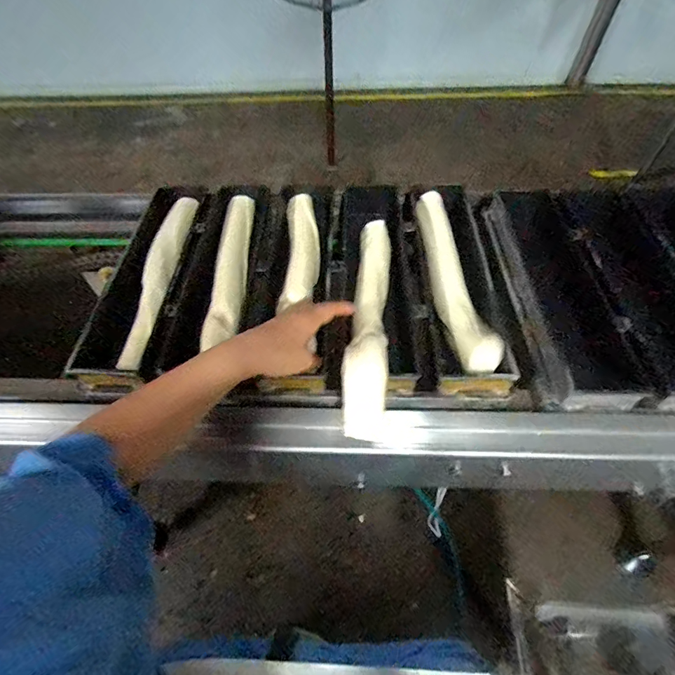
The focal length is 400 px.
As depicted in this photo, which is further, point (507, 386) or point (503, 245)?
point (503, 245)

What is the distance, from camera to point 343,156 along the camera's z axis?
197.8cm

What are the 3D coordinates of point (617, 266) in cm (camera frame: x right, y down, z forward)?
(39.7, -10.0, 57.8)

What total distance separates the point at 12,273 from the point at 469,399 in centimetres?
91.6

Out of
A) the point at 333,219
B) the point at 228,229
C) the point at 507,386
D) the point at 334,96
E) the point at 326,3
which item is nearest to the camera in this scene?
the point at 507,386

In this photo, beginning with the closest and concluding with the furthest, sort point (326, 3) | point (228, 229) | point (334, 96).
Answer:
point (228, 229), point (326, 3), point (334, 96)

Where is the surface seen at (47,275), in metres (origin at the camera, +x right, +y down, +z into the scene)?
(-0.611, -0.131, 0.835)

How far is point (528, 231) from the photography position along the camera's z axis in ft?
2.08

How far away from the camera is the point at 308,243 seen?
65.5 cm

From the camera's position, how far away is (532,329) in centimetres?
55.2

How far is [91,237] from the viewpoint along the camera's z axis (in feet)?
2.48

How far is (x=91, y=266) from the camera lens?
849mm

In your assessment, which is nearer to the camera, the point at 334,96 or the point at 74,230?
the point at 74,230

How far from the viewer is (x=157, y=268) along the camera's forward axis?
0.62 metres

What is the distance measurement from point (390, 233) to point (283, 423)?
33.4 centimetres

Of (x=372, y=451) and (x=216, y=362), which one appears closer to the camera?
(x=216, y=362)

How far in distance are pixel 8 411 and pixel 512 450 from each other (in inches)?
25.33

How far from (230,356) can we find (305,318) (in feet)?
0.32

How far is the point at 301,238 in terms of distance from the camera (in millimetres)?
640

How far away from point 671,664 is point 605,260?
50.6 centimetres

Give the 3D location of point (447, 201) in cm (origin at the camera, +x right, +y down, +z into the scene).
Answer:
(19.0, -23.4, 69.3)

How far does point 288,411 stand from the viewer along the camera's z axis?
50.7 centimetres

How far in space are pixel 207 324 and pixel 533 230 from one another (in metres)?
0.51
